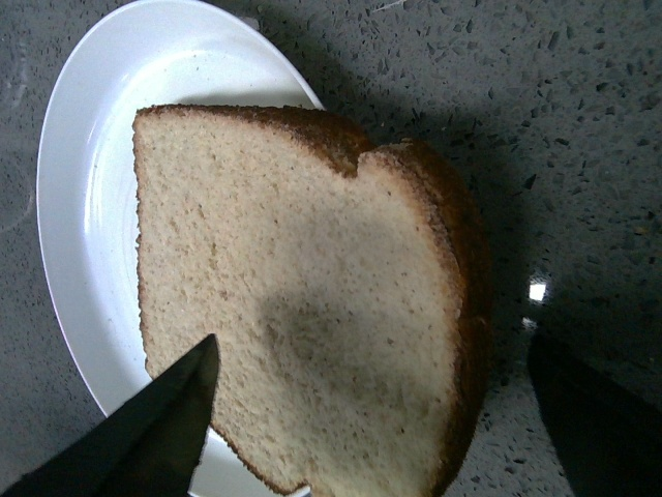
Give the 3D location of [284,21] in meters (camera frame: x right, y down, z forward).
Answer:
(-0.015, -0.073, 0.128)

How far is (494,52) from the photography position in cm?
9.7

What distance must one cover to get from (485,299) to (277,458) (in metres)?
0.08

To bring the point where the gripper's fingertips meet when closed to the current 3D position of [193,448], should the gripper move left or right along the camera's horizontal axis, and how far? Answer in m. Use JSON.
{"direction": "left", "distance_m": 0.037}

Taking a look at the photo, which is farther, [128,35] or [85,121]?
[85,121]

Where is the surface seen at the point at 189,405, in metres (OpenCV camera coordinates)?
(-0.028, 0.030, 0.082)

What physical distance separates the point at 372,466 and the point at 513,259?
6.0 centimetres

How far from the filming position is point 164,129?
13.6 centimetres

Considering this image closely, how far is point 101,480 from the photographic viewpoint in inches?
2.26

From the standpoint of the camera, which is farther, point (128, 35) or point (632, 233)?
point (128, 35)

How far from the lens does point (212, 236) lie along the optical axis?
0.414 feet

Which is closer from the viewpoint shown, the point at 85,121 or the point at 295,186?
the point at 295,186

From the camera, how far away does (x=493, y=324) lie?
10.9cm

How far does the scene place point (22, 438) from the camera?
0.32 metres

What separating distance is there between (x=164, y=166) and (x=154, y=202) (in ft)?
0.05

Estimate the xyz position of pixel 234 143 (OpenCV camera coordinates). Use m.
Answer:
(-0.026, -0.030, 0.110)

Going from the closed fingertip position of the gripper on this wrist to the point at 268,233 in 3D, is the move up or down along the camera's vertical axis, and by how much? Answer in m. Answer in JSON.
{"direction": "up", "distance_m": 0.028}

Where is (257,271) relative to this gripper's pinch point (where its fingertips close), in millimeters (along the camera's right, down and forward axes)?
(-28, -18, 13)

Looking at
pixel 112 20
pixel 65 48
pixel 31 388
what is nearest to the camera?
pixel 112 20

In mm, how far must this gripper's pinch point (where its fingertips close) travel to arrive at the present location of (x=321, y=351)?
11

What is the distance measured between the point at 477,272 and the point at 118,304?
18.7 cm

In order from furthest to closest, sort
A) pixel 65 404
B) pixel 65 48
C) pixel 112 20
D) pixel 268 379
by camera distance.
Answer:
pixel 65 404 → pixel 65 48 → pixel 112 20 → pixel 268 379

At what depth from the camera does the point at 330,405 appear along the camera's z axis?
0.331ft

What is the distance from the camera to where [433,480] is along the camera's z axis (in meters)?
0.08

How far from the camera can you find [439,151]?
109mm

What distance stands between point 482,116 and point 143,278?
0.13m

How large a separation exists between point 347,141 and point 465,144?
0.03 m
